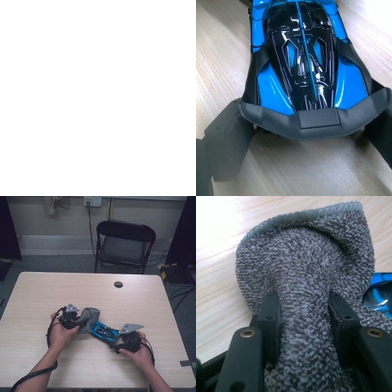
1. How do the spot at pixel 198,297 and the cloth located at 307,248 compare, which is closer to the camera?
The cloth located at 307,248 is the nearer one.
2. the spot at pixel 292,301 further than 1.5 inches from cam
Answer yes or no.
yes
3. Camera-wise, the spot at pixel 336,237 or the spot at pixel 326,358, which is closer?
It's the spot at pixel 326,358.
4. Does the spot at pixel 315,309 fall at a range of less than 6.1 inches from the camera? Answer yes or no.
yes
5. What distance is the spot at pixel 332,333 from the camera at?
Estimated at 3.0 inches.
